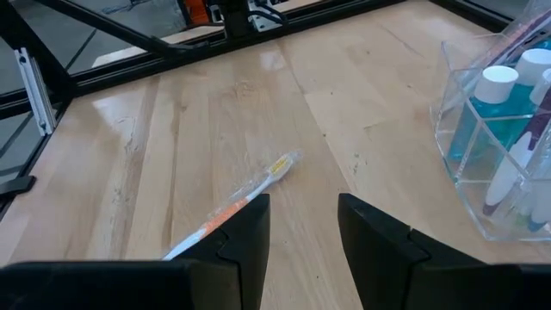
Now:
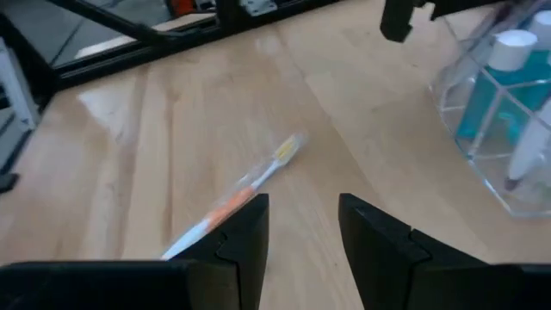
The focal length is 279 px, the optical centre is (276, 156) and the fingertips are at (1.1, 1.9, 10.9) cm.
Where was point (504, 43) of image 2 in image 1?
[487, 78]
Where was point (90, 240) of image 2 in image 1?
[97, 242]
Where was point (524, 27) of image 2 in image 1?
[515, 62]
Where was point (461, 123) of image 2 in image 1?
[450, 147]
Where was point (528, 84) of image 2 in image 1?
[506, 118]
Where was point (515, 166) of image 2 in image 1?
[491, 193]
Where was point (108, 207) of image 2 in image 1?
[115, 211]
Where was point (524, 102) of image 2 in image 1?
[503, 134]
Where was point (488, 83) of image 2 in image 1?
[471, 113]
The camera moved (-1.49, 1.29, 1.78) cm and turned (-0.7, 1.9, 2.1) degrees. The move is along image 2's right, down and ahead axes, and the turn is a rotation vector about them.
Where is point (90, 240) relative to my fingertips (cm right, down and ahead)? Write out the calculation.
Match in image 1: (97, 242)
Lens distortion: small
With the camera's turn undone = (97, 242) rotated by (0.7, -1.9, -2.1) degrees = (88, 247)
Parallax in y = 247 - 240 = 7 px, too small to triangulate
Estimated depth ≈ 27.0 cm
Right of the camera ≈ -18.2 cm
Down from the camera ≈ 8.3 cm
Offset = (right, down, depth) - fingertips = (-18.2, 8.3, 27.0) - (1.1, 1.9, 10.9) = (-19.3, 6.4, 16.1) cm
Is that point where the fingertips would close? no
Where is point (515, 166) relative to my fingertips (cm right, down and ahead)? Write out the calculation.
Match in image 1: (491, 193)
Lens distortion: small
With the camera's turn undone = (491, 193) rotated by (0.7, -1.9, -2.1) degrees = (477, 181)
Parallax in x = 477 - 515 = -38 px
Pixels from centre = 477 - 276 = 201 px
Depth = (focal length × move right - pixels from centre × move ahead) / parallax = (279 × (-1.49) - 201 × 1.78) / (-38) = (-415.71 - 357.78) / (-38) = -773.49 / (-38) = 20.4 cm
Right of the camera ≈ 17.7 cm
Down from the camera ≈ 0.8 cm
Offset = (right, down, depth) - fingertips = (17.7, 0.8, 20.4) - (1.1, 1.9, 10.9) = (16.6, -1.1, 9.5) cm
Is that point where the fingertips would close? no
